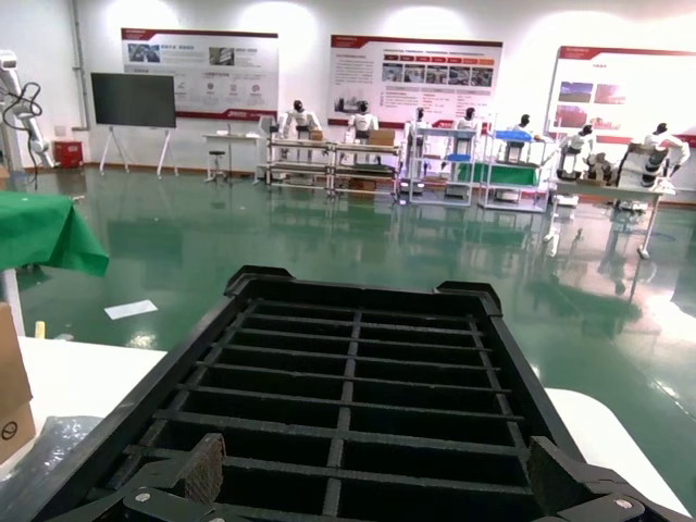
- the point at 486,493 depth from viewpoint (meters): 0.28
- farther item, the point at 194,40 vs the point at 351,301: point at 194,40
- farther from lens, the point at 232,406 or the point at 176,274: point at 176,274
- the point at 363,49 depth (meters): 6.39
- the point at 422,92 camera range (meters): 6.51
